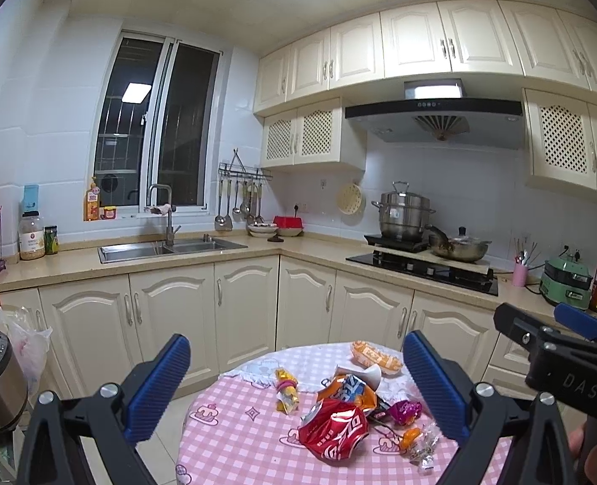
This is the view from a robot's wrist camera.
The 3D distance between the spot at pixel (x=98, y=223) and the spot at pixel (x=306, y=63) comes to 1654 millimeters.
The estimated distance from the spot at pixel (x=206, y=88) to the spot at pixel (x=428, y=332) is 2087 millimeters.
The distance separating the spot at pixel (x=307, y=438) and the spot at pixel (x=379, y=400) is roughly 156 millimeters.
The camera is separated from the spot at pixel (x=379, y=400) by 382 millimeters.
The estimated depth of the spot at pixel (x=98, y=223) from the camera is 1193 millimeters.
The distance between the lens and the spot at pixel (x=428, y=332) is 922 millimeters.
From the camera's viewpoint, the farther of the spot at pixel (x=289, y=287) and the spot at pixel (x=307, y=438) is the spot at pixel (x=289, y=287).
